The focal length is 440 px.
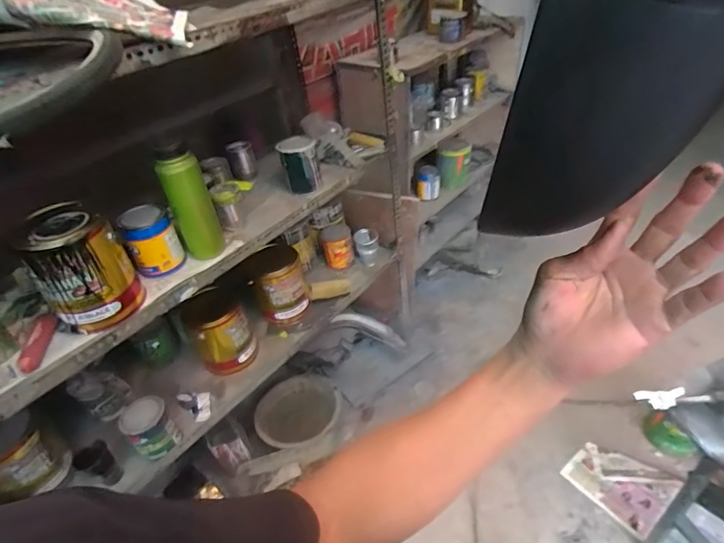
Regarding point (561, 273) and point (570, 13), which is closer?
point (570, 13)

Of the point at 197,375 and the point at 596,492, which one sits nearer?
the point at 197,375

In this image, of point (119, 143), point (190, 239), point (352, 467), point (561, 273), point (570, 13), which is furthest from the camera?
point (119, 143)

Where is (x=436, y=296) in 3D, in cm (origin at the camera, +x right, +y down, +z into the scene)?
(35.2, 11.8, 206.5)

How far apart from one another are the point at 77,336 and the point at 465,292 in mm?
1592

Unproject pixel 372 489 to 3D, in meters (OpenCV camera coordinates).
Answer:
(0.009, 0.184, 0.370)

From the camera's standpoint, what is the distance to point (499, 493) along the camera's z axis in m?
1.397

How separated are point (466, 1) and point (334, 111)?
0.634 m

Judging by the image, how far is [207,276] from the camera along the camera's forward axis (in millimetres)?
978

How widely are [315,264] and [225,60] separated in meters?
0.717

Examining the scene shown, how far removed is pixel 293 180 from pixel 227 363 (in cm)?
54.2

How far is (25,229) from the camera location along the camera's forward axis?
783mm

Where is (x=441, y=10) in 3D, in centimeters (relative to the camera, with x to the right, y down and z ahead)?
(31.7, -103.9, 174.8)

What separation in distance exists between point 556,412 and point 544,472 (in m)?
0.230

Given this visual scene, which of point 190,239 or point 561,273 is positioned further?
point 190,239

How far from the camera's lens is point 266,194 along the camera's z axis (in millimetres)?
1233

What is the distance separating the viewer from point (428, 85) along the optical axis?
1.878 meters

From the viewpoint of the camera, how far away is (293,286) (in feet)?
4.255

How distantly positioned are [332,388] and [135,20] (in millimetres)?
1266

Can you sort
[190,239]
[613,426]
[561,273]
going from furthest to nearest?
[613,426] → [190,239] → [561,273]

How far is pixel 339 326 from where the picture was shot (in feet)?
5.653

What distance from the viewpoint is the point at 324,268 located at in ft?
5.137

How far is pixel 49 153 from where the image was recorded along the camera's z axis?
1131 mm
